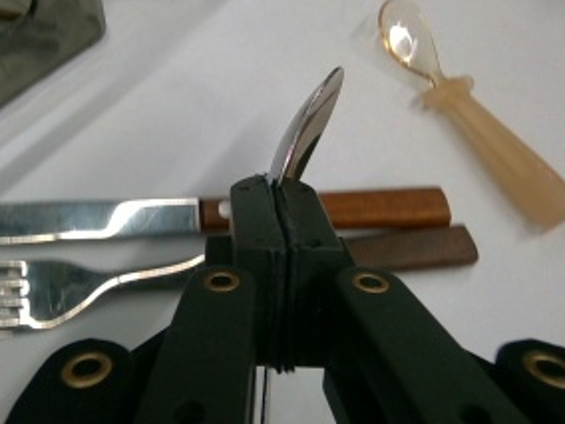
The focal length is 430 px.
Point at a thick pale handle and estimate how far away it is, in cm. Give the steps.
Location: (540, 192)
Edges: (438, 84), (563, 217)
Apparent size = sqrt((563 - 438)**2 + (217 - 84)**2) = 183 px
True size ~ 7.6 cm
Depth = focal length * true size / apparent size = 430 * 7.6 / 183 = 17.9 cm
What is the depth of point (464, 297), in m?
0.162
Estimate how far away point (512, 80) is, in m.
0.223
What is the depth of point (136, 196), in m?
0.167
